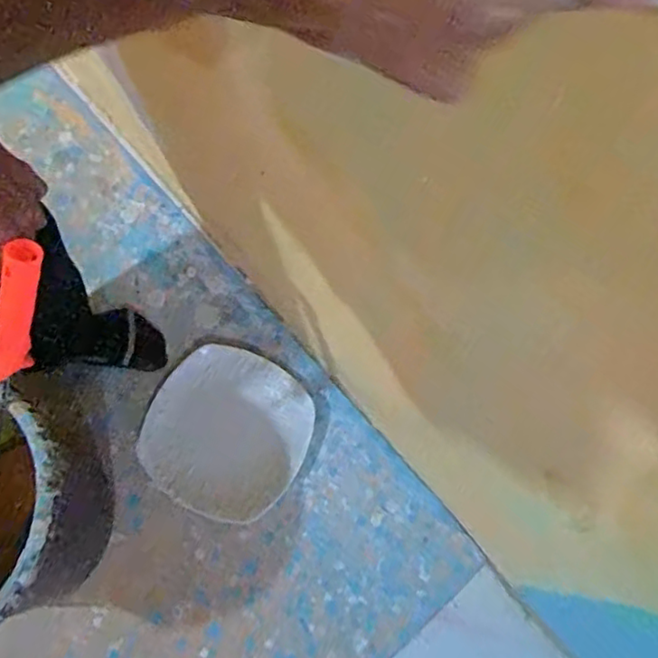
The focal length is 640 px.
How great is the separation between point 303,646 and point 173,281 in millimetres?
555

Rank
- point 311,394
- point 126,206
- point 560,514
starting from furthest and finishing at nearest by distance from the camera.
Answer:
point 126,206
point 311,394
point 560,514

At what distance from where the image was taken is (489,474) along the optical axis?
638mm

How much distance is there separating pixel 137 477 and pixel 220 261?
35.6 centimetres

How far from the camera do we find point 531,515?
600 mm

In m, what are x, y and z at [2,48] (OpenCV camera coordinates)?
(-0.142, -0.122, 0.261)

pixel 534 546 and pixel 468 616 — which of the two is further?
pixel 468 616

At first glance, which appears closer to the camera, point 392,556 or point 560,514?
point 560,514

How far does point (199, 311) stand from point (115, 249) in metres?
0.185

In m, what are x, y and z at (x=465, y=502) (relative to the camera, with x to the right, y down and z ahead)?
(0.158, 0.200, 0.781)

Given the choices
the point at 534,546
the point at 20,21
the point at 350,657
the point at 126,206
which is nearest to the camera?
the point at 20,21

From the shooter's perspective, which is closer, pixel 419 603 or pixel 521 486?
pixel 521 486

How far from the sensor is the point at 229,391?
95.7 cm

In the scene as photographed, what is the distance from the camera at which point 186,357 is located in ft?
3.213

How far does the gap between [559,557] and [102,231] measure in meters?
0.816

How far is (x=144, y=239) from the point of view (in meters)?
1.038

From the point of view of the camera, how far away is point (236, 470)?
2.990 feet

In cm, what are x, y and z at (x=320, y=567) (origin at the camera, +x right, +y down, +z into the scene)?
(-1.4, 31.6, 88.4)

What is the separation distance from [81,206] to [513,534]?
0.818 metres

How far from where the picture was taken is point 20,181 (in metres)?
0.518

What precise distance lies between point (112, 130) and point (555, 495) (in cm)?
92.5

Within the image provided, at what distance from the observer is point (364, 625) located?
0.868 metres

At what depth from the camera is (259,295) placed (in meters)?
1.004
